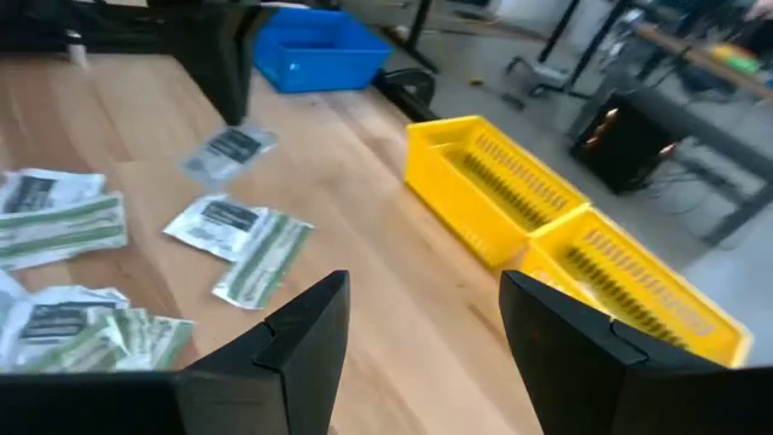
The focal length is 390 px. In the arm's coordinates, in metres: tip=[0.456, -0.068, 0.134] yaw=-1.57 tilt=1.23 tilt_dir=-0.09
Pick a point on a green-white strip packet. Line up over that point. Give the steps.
Green-white strip packet: at (248, 283)
Spot straight below the gripper: below the picture
Error right in the picture ~ -0.075 m
Error up in the picture ~ 0.096 m
Picture right, in the arm's axes = (cos(yaw), sin(yaw)) = (cos(-1.57), sin(-1.57)) = (0.001, -1.000)
Picture up, in the arm's axes = (-sin(yaw), cos(yaw)) = (1.000, 0.001)
Move = error right * picture right + error up * picture up = -0.075 * (0.001, -1.000) + 0.096 * (1.000, 0.001) = (0.096, 0.075) m
New position = tip + move = (0.456, -0.068) + (0.096, 0.075) = (0.552, 0.007) m
Distance to move = sqrt(0.096**2 + 0.075**2) = 0.122 m
Lined up already (within 0.02 m)? 0.122 >= 0.02, so no
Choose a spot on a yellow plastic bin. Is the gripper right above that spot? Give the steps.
Yellow plastic bin: at (489, 206)
Spot straight below the gripper: below the picture
Error right in the picture ~ 0.091 m
Error up in the picture ~ 0.172 m
Picture right, in the arm's axes = (cos(yaw), sin(yaw)) = (cos(-1.57), sin(-1.57)) = (0.001, -1.000)
Picture up, in the arm's axes = (-sin(yaw), cos(yaw)) = (1.000, 0.001)
Move = error right * picture right + error up * picture up = 0.091 * (0.001, -1.000) + 0.172 * (1.000, 0.001) = (0.172, -0.091) m
New position = tip + move = (0.456, -0.068) + (0.172, -0.091) = (0.628, -0.159) m
Distance to move = sqrt(0.172**2 + (-0.091)**2) = 0.195 m
Lined up (within 0.02 m)? 0.195 >= 0.02, so no
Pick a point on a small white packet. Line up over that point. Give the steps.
Small white packet: at (230, 151)
Spot straight below the gripper: below the picture
Error right in the picture ~ -0.100 m
Error up in the picture ~ 0.144 m
Picture right, in the arm's axes = (cos(yaw), sin(yaw)) = (cos(-1.57), sin(-1.57)) = (0.001, -1.000)
Picture up, in the arm's axes = (-sin(yaw), cos(yaw)) = (1.000, 0.001)
Move = error right * picture right + error up * picture up = -0.100 * (0.001, -1.000) + 0.144 * (1.000, 0.001) = (0.144, 0.100) m
New position = tip + move = (0.456, -0.068) + (0.144, 0.100) = (0.600, 0.032) m
Distance to move = sqrt(0.144**2 + 0.100**2) = 0.175 m
Lined up already (within 0.02 m)? 0.175 >= 0.02, so no
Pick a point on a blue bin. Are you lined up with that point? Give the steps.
Blue bin: at (320, 53)
Spot straight below the gripper: below the picture
Error right in the picture ~ -0.075 m
Error up in the picture ~ 0.374 m
Picture right, in the arm's axes = (cos(yaw), sin(yaw)) = (cos(-1.57), sin(-1.57)) = (0.001, -1.000)
Picture up, in the arm's axes = (-sin(yaw), cos(yaw)) = (1.000, 0.001)
Move = error right * picture right + error up * picture up = -0.075 * (0.001, -1.000) + 0.374 * (1.000, 0.001) = (0.374, 0.075) m
New position = tip + move = (0.456, -0.068) + (0.374, 0.075) = (0.830, 0.007) m
Distance to move = sqrt(0.374**2 + 0.075**2) = 0.381 m
Lined up (within 0.02 m)? 0.381 >= 0.02, so no
